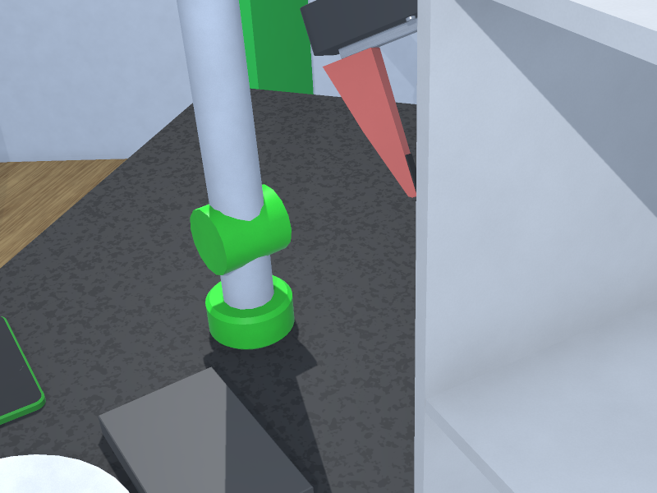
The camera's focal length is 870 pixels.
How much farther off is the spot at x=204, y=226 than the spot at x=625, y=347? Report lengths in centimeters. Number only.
29.4

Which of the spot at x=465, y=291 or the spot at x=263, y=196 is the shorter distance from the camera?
spot at x=465, y=291

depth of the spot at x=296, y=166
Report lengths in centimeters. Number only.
105.6

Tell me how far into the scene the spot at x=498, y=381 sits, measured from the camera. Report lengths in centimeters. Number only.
40.8

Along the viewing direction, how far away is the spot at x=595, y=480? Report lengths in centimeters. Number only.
35.5

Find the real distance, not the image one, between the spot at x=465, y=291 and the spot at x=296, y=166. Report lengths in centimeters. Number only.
69.3

